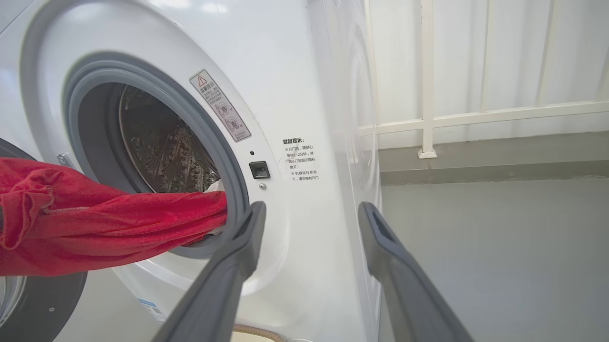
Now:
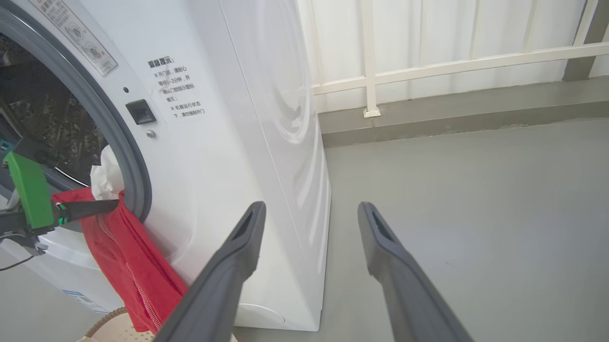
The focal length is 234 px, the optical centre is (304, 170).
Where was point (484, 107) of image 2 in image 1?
[552, 155]
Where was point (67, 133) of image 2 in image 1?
[165, 163]
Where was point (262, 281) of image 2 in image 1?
[331, 323]
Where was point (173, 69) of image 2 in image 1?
[301, 146]
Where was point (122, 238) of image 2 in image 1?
hidden
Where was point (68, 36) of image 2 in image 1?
[216, 111]
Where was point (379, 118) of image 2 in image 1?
[436, 160]
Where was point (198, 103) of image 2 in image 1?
[314, 172]
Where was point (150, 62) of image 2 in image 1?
[284, 140]
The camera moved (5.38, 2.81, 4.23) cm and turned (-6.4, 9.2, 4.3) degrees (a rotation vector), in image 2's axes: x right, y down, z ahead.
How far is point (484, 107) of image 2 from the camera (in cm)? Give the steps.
Match in image 1: (552, 155)
Lens distortion: too large to triangulate
Estimated depth ~ 81.9 cm
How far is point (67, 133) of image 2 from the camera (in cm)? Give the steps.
Match in image 1: (165, 163)
Lens distortion: too large to triangulate
Estimated depth ~ 44.0 cm
